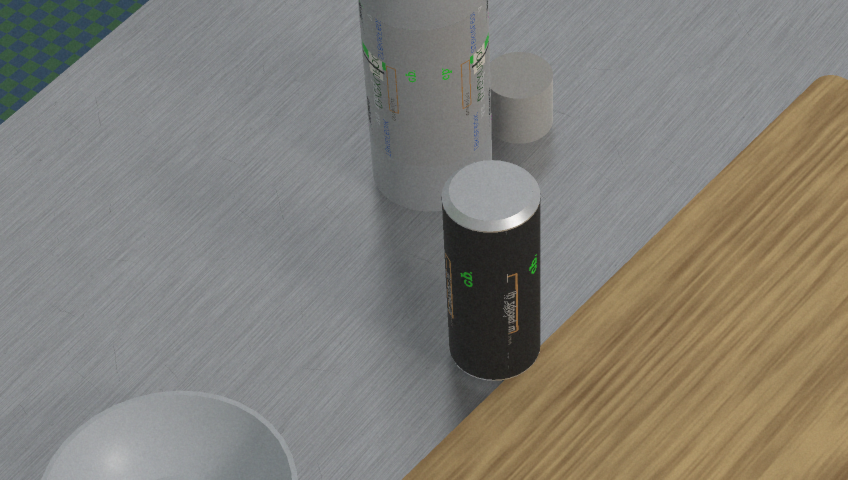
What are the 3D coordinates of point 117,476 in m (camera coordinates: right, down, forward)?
(-0.169, 0.131, 1.129)

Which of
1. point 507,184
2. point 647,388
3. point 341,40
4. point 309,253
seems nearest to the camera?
point 507,184

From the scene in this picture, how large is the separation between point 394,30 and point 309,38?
0.23m

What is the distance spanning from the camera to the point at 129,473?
1.13 metres

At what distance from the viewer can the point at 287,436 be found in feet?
3.80

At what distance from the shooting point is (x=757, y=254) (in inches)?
48.60

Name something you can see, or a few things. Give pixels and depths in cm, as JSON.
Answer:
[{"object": "can", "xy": [493, 268], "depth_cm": 110.1}]

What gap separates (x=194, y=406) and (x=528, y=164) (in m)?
0.29

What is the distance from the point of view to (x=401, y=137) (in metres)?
1.23

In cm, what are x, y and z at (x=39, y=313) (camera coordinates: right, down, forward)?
(-23.1, 4.4, 122.8)

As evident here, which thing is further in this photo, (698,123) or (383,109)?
(698,123)

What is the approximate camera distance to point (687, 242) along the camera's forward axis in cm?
124.4

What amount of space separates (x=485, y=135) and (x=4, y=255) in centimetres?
30.6

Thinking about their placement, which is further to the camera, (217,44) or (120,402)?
(217,44)

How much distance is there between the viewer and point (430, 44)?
1169mm

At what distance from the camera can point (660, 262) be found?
4.047 ft

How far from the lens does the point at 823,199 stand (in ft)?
4.14

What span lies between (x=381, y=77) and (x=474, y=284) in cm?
15.8
